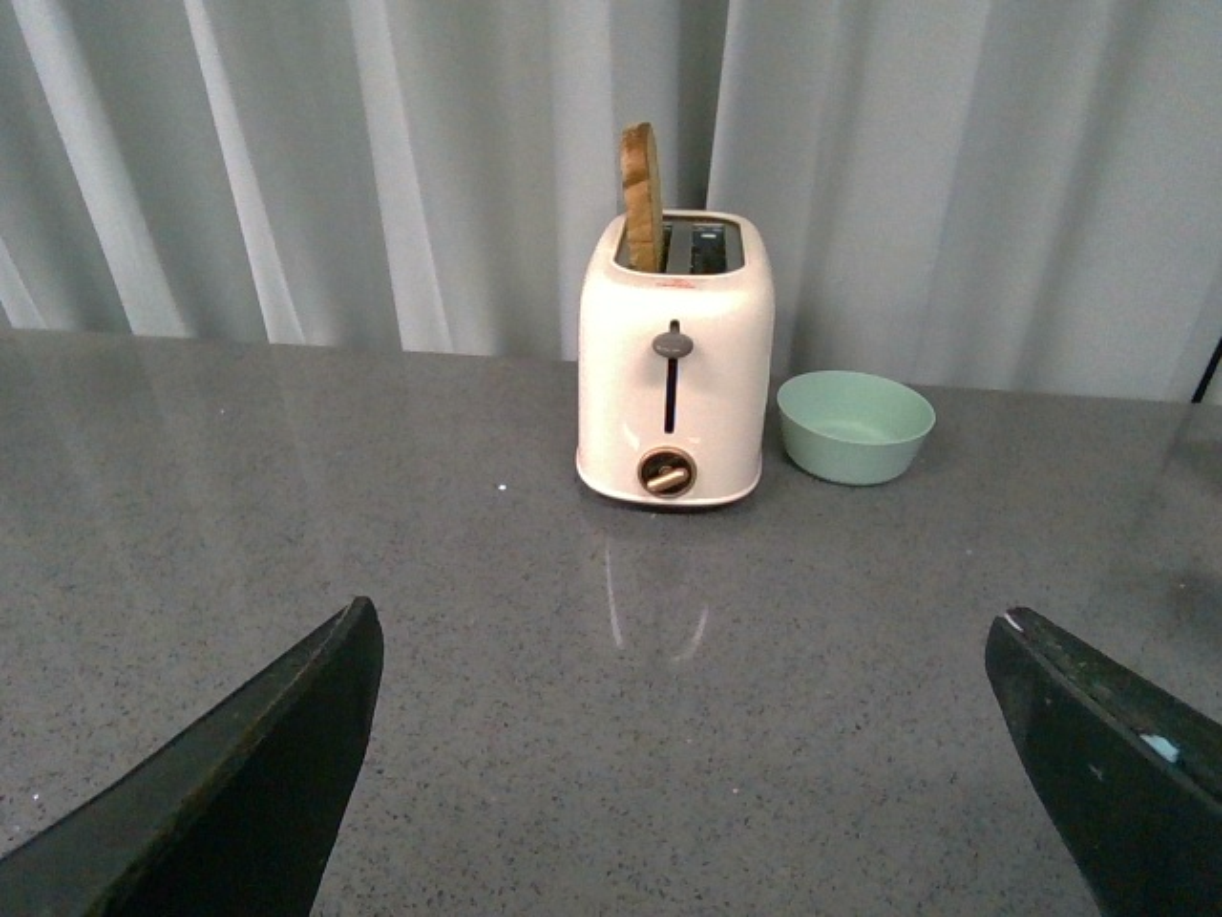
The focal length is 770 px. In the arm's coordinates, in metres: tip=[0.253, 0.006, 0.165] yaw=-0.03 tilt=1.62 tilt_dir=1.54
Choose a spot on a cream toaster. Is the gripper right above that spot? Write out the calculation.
Cream toaster: at (673, 342)
Going straight down, the gripper lands: below the image
Gap right in the image: about 0.031 m
Gap up in the image: about 0.353 m
Image right, in the arm's axes = (cos(yaw), sin(yaw)) = (cos(-0.03), sin(-0.03)) = (1.000, -0.030)
Image up, in the arm's axes = (-sin(yaw), cos(yaw)) = (0.030, 1.000)
Move = gap right * image right + gap up * image up = 0.031 * (1.000, -0.030) + 0.353 * (0.030, 1.000) = (0.042, 0.352) m
Goal = tip + move = (0.253, 0.006) + (0.042, 0.352) = (0.295, 0.358) m
Length of the move = sqrt(0.042^2 + 0.352^2) = 0.354 m
Lined up (within 0.02 m)? 0.354 >= 0.02, so no
